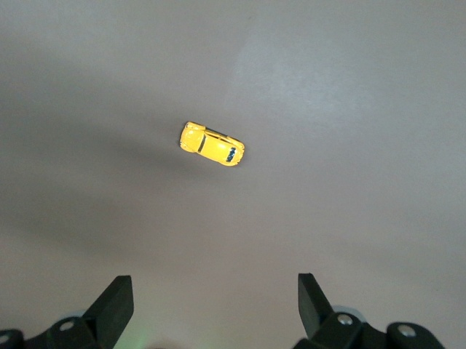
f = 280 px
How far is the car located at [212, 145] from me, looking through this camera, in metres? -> ~0.430 metres
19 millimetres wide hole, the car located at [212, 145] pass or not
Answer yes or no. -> no
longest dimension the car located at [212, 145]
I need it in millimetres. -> ~101 millimetres
